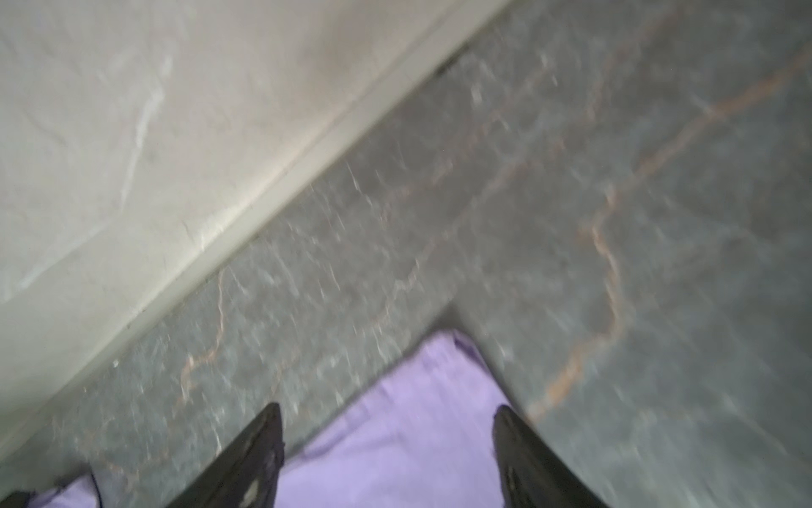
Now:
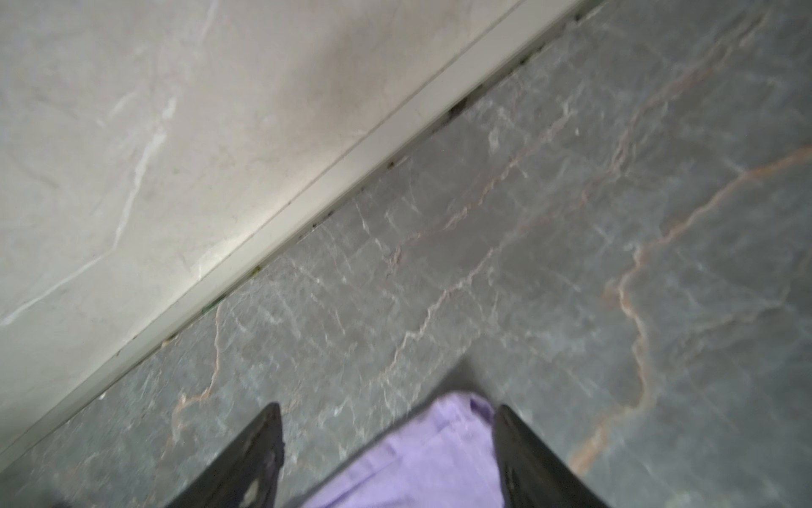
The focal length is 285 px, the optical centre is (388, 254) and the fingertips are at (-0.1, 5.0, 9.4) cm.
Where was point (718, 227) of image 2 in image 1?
[685, 163]
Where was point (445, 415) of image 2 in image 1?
[432, 357]
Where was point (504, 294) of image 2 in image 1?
[487, 241]
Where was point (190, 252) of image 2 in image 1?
[192, 220]
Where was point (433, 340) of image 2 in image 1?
[422, 289]
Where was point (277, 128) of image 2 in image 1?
[270, 91]
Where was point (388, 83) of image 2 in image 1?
[375, 43]
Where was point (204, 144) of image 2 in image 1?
[200, 105]
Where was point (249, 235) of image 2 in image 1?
[248, 204]
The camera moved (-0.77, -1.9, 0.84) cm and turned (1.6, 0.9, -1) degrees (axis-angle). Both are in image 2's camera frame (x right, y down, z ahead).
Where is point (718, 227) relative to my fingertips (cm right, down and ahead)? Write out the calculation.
Match in image 1: (685, 163)
Lens distortion: small, but non-square pixels can throw off triangulation
Estimated depth ≈ 10.9 cm
Right of the camera = (x - centre x) × depth / focal length = (718 - 388) × 10.9 / 285 = 12.6 cm
Down from the camera = (y - centre y) × depth / focal length = (227 - 254) × 10.9 / 285 = -1.0 cm
Offset = (right, down, depth) - fingertips = (12.6, -1.0, 10.9) - (-0.1, 5.0, 9.4) = (12.7, -6.0, 1.5) cm
Would the fingertips close on that exact spot? no
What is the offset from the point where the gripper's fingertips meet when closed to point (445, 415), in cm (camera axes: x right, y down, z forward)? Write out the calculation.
Match in image 1: (432, 357)
Lens distortion: small
Corrected for the turn = (432, 357) rotated by (-1.6, -0.9, 1) degrees = (426, 367)
Disparity in y = 367 - 415 = -48 px
Pixels from centre = 367 - 254 = 113 px
Depth = (focal length × move down - pixels from centre × move ahead) / disparity = (285 × (-1.9) - 113 × 0.84) / (-48) = (-541.5 - 94.92) / (-48) = -636.42 / (-48) = 13.3 cm
Right of the camera ≈ 2.7 cm
Down from the camera ≈ 7.1 cm
Offset = (right, down, depth) - fingertips = (2.7, 7.1, 13.3) - (-0.1, 5.0, 9.4) = (2.8, 2.1, 3.9) cm
Would the fingertips close on that exact spot? no
